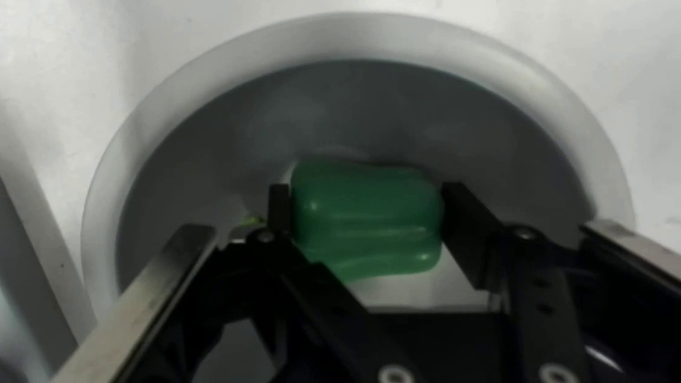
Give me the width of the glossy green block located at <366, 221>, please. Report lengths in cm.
4.4 cm
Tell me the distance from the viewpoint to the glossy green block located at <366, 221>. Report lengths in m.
0.128 m
